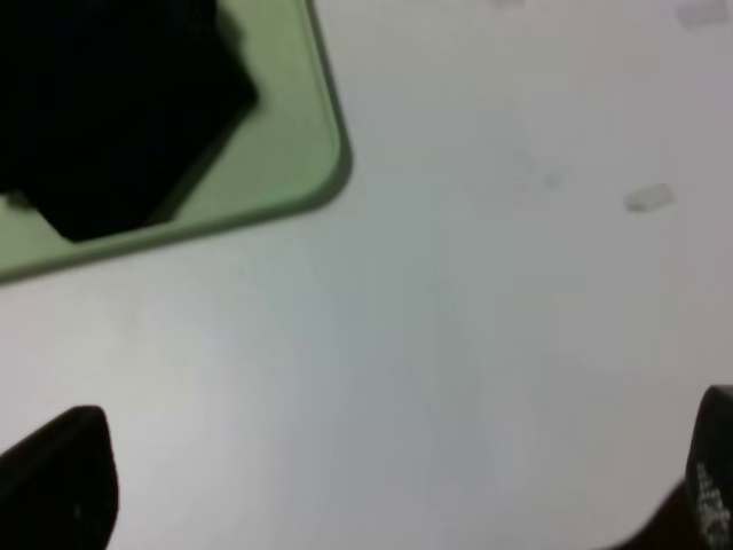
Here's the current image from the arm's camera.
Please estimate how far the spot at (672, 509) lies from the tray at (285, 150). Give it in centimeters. 27.4 centimetres.
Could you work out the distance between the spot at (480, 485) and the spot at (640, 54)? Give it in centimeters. 26.6 centimetres.
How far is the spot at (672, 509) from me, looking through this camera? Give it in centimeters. 33.8 centimetres.
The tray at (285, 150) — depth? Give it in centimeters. 40.2 centimetres.
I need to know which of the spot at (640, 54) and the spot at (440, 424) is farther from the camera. The spot at (640, 54).
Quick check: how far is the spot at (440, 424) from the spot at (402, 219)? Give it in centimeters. 11.4 centimetres.
